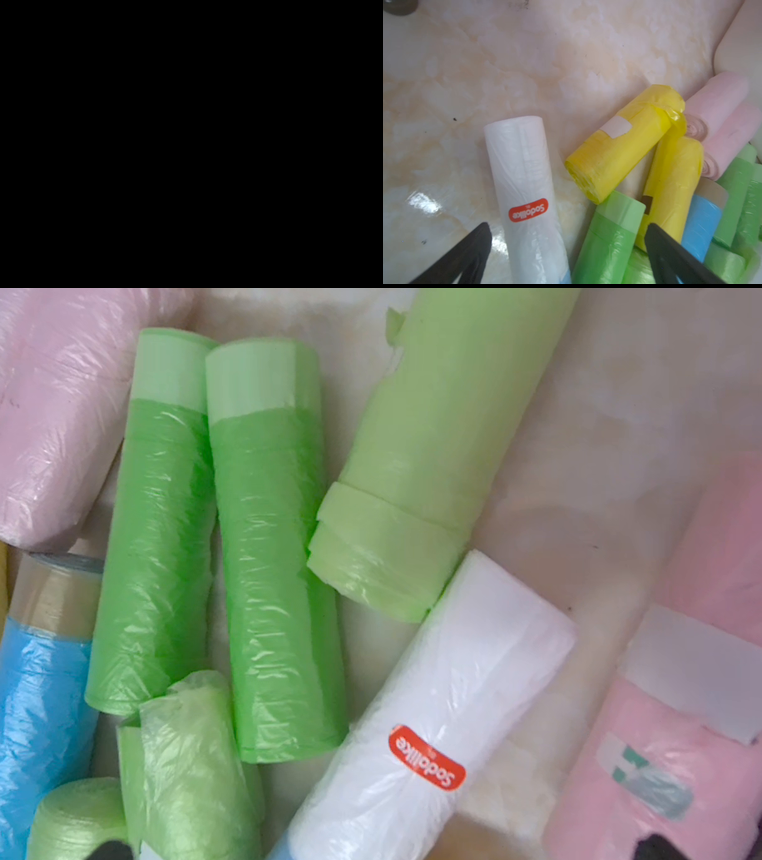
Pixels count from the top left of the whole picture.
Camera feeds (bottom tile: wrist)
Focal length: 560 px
Question: How far do you reckon the pink roll at (731, 657) is from pixel (682, 301)?
Answer: 4.9 in

Question: Which is farther away in this picture, the pink roll at (731, 657) or pixel (46, 671)?
Answer: pixel (46, 671)

Question: which one is more distant pixel (422, 527) or pixel (523, 736)
Answer: pixel (523, 736)

